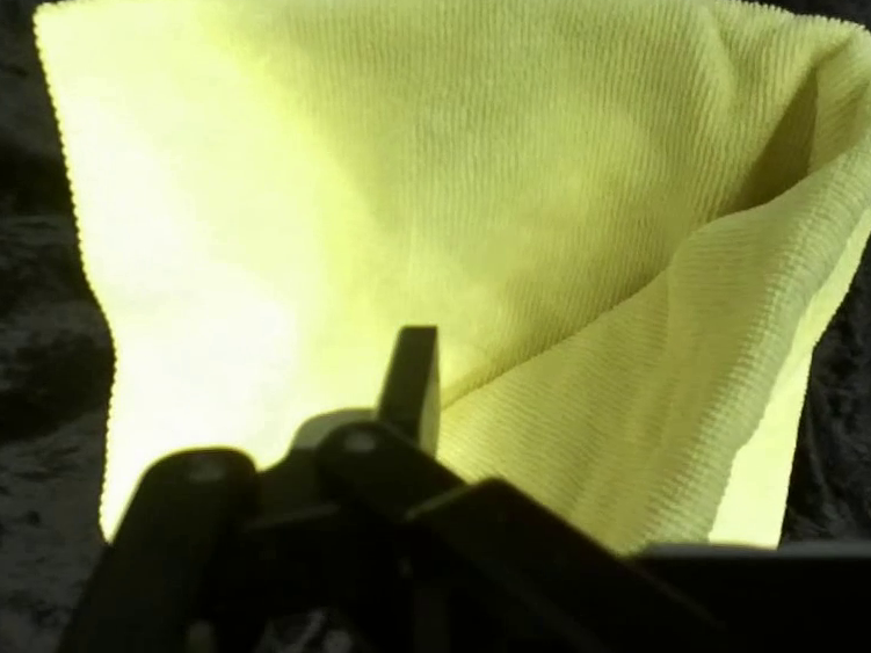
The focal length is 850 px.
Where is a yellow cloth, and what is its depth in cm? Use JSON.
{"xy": [544, 161], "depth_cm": 21.5}
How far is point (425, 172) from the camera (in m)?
0.212
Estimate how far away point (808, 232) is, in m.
0.184
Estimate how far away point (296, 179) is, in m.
0.212
